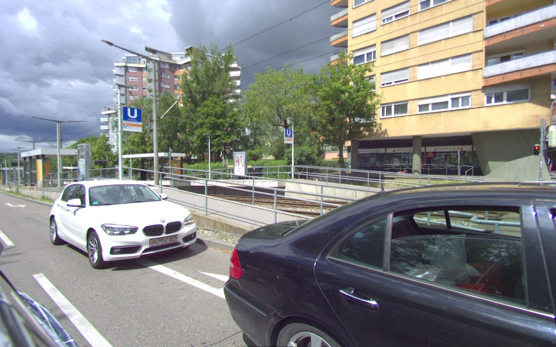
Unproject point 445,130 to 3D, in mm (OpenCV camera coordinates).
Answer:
(13621, -3198, 22849)

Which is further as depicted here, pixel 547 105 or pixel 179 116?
pixel 179 116

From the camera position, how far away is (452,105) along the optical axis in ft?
74.9

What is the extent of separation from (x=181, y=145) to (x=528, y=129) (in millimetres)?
48221

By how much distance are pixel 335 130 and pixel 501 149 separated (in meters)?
12.2

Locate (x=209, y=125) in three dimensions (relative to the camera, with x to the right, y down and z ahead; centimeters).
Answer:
(-1142, -806, 5120)

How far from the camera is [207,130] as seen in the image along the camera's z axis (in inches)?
1978

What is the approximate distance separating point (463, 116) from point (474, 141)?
2.53 m

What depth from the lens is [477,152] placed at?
2501 centimetres

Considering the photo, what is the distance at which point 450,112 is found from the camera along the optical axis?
2261 centimetres

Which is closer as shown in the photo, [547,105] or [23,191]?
[547,105]

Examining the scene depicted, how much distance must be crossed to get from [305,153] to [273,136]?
19.2 meters

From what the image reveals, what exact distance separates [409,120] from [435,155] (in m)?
5.24

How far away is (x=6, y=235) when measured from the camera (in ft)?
25.1

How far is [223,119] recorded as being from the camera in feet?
170

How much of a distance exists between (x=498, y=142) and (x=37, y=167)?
116ft

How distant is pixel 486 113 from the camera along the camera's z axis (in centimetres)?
2097

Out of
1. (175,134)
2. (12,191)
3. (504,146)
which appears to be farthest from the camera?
(175,134)

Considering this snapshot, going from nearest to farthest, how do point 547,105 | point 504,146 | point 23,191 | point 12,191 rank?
point 547,105, point 504,146, point 23,191, point 12,191

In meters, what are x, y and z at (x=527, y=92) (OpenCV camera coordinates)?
(17.97, -5.54, 20.43)

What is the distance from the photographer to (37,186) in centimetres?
2251

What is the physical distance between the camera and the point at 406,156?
28.9 meters

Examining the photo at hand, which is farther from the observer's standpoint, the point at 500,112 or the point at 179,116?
the point at 179,116
